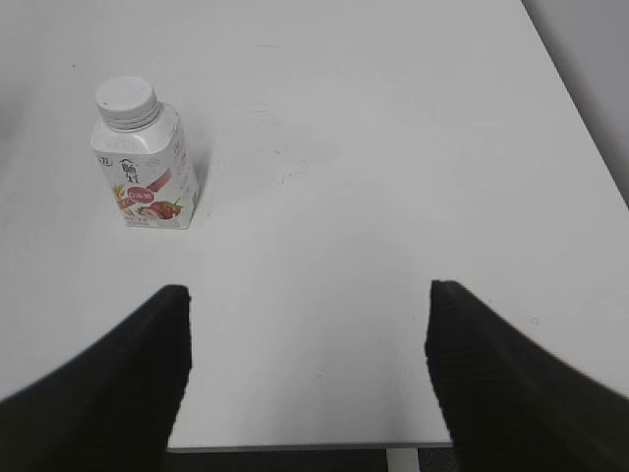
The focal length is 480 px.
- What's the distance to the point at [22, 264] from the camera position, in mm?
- 393 millimetres
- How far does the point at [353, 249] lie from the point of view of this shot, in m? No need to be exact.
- 0.41 metres
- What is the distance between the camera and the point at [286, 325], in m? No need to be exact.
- 0.37 metres
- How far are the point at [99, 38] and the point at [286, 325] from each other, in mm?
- 433 millimetres
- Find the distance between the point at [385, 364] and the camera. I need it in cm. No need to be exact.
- 35 centimetres
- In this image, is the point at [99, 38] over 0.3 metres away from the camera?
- yes
